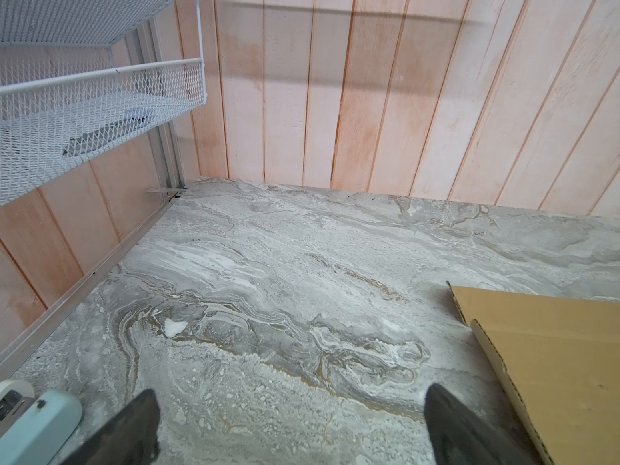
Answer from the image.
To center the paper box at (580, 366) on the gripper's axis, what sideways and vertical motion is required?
25.0 cm right, 10.0 cm down.
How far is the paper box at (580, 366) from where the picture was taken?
23.0 cm.
